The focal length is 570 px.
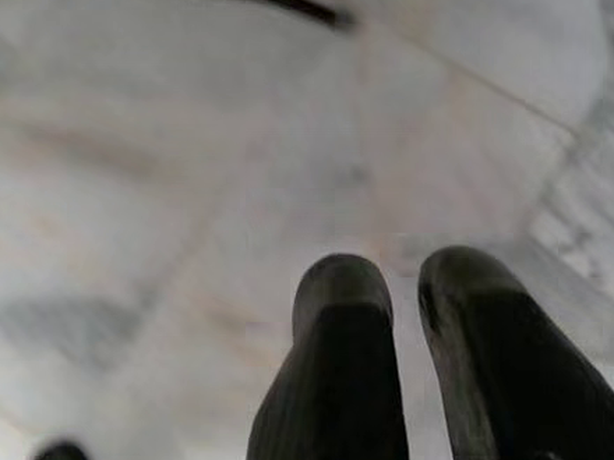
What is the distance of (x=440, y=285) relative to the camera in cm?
8.4

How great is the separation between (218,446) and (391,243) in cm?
30.8

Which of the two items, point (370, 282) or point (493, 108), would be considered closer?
point (370, 282)

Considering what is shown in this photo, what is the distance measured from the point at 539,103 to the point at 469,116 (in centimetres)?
8.6

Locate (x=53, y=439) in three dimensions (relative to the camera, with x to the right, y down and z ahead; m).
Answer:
(-0.293, 0.244, 0.660)

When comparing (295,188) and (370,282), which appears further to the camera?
(295,188)

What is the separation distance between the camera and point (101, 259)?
26.78 inches

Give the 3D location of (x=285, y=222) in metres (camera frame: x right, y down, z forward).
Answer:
(-0.024, -0.009, 0.669)

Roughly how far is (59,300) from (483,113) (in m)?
0.552

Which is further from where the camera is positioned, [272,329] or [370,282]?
[272,329]

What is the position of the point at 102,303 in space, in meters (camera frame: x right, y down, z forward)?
(-0.239, 0.087, 0.673)

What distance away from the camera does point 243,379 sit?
0.650 m

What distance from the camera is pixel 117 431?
25.77 inches

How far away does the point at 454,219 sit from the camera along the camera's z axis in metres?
0.658

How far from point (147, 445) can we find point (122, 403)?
0.184 ft

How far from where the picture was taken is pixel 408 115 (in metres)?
0.676

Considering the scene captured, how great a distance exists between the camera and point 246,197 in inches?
26.65

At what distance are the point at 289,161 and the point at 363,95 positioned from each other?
12.0 cm

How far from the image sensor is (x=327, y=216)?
0.667 m

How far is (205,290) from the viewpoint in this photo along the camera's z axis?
0.666 m

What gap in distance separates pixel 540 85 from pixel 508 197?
14.4 cm
